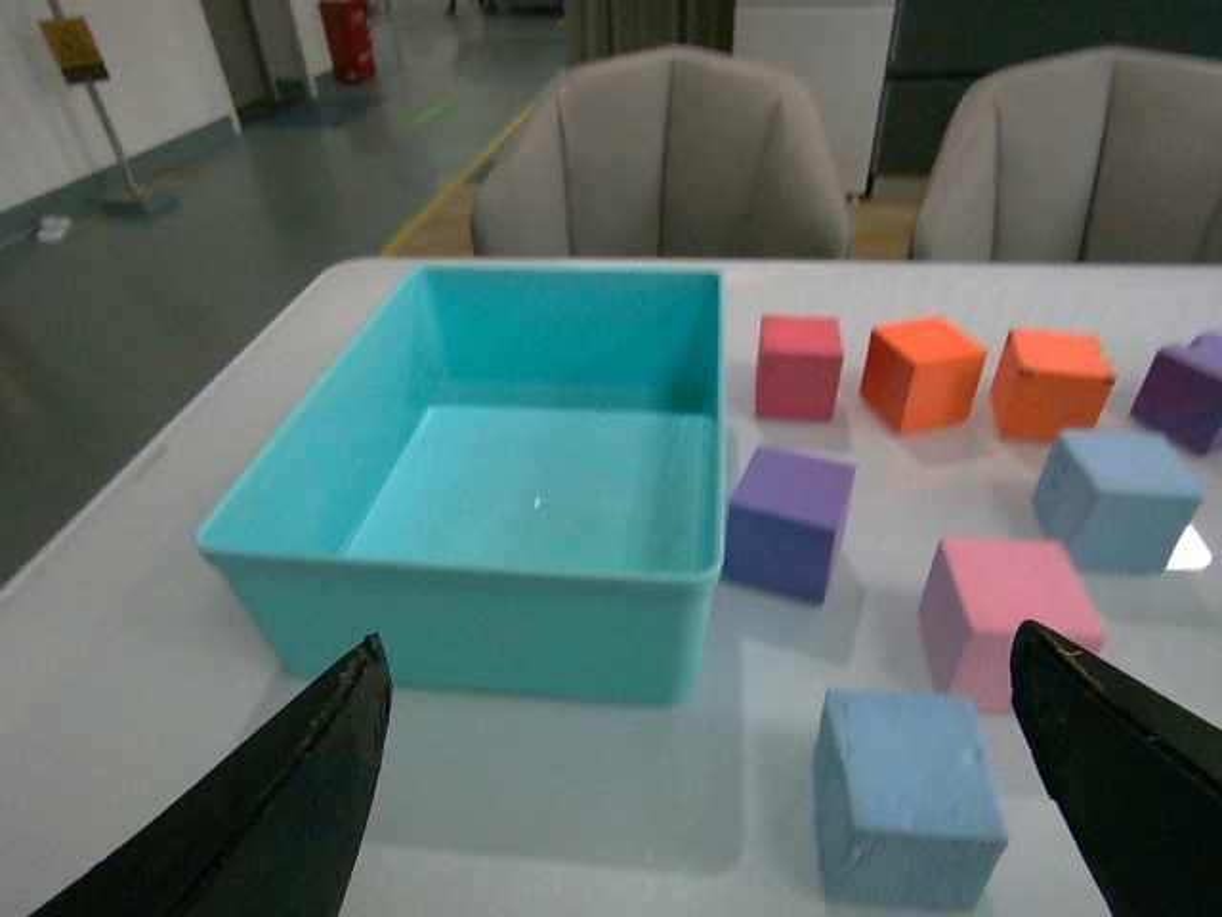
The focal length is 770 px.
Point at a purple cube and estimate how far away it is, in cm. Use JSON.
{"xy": [791, 497], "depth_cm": 41.3}
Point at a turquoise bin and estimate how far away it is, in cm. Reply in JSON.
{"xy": [489, 491], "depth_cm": 53.0}
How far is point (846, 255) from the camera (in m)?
0.908
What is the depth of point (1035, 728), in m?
0.095
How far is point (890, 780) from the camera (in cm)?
28.1
